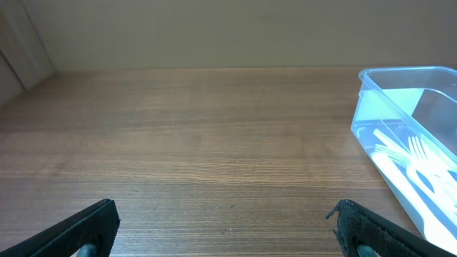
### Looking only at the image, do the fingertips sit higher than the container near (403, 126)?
No.

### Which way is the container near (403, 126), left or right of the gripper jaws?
right

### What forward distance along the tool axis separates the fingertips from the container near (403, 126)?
Still 160 millimeters.

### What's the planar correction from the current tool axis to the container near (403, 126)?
The gripper should go 195 millimeters to the right and 37 millimeters down.

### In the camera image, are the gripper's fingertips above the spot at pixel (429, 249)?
Yes.

